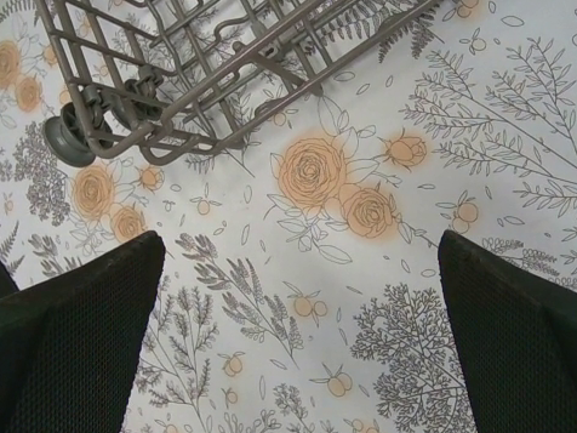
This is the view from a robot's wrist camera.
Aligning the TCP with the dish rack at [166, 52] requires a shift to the left.
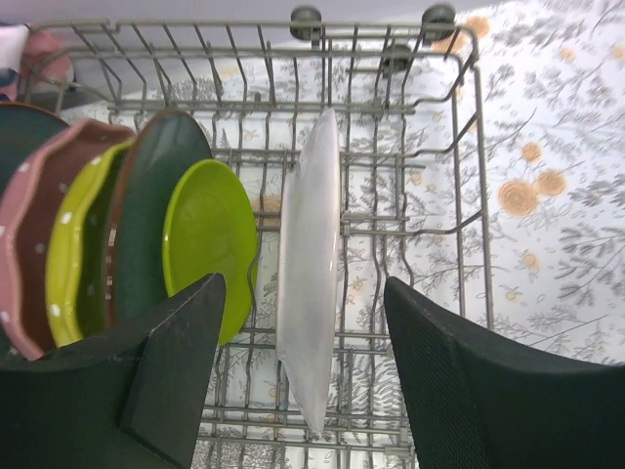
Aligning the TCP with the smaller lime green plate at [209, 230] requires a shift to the left.
